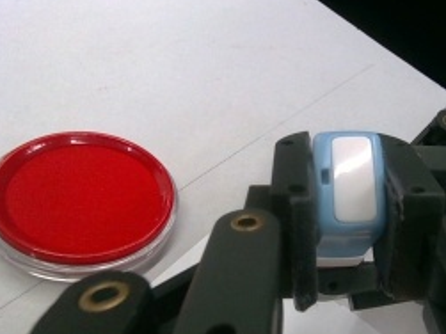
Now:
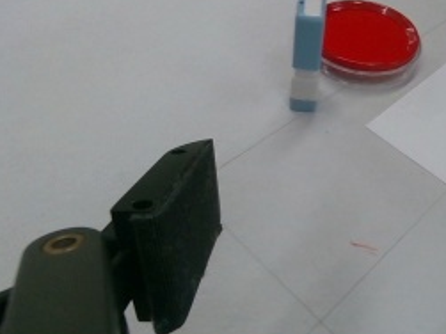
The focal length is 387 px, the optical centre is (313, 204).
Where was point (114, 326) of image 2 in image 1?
on the gripper
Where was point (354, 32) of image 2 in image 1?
[75, 189]
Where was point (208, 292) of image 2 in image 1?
out of view
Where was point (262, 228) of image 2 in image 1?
out of view
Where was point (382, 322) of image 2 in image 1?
out of view
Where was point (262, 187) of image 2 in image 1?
out of view
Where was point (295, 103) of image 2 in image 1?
out of view
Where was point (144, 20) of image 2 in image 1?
out of view
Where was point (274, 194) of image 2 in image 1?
out of view
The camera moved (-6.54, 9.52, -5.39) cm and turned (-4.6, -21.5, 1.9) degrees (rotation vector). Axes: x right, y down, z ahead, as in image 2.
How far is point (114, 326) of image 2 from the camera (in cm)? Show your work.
In image 1: it moves with the camera, so can't triangulate
Depth ≈ 5.6 cm
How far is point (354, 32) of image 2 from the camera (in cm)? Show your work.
In image 1: (75, 189)
Lens distortion: small
Without the rotation = (75, 189) rotated by (4.6, 21.5, -1.9) degrees = (243, 166)
Shift in y = 166 - 32 = 134 px
Pixels from centre = 166 - 204 = -38 px
Depth = (focal length · move down - pixels from centre · move ahead) / shift = (387 · 9.52 - (-38) · (-5.39)) / 134 = (3684.24 - 204.82) / 134 = 3479.42 / 134 = 26.0 cm
